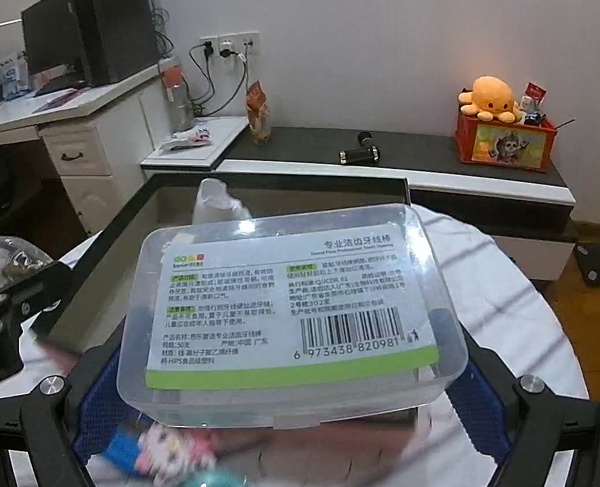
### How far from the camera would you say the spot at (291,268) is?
0.095 m

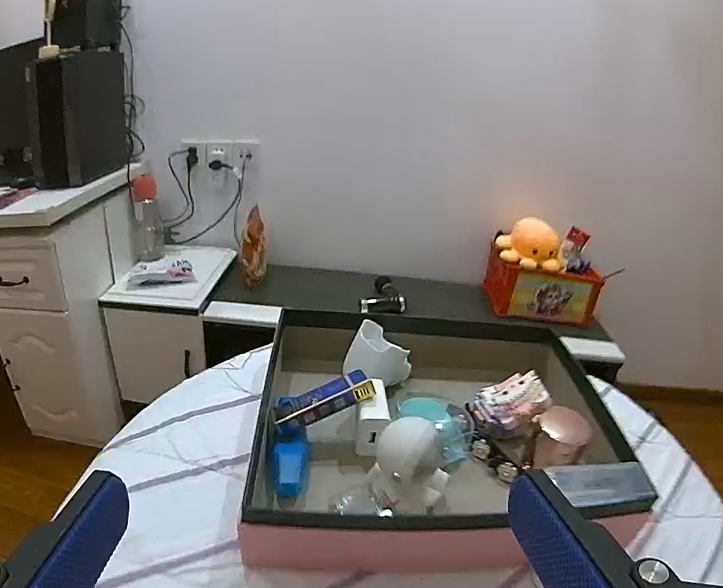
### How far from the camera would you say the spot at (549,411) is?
0.332 m

